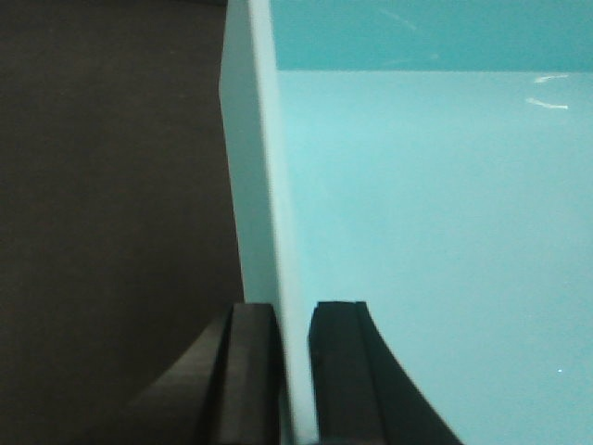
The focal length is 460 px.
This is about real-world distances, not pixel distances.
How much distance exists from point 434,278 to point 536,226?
0.06 m

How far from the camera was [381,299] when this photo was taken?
213 mm

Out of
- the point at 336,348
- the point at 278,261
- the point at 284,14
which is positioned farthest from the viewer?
the point at 284,14

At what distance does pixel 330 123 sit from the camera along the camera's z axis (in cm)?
22.8

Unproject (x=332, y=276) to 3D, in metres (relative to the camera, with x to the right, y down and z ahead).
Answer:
(0.022, 0.035, 0.215)

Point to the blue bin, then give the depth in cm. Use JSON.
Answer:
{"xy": [426, 233], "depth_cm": 22.0}

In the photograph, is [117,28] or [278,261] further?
[117,28]

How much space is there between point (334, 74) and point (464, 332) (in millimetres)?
139

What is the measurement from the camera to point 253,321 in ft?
0.35

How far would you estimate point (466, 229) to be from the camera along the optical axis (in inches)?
8.78

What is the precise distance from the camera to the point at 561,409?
0.21 metres

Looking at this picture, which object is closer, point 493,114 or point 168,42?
point 493,114

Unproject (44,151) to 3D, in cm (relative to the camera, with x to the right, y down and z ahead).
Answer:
(-32.2, -6.8, 61.6)

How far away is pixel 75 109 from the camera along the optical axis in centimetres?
65.4

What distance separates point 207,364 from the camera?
8.9 cm

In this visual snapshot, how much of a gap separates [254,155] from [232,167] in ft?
0.24

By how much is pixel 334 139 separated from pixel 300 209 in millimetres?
39

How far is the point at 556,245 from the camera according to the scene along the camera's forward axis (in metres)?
0.23
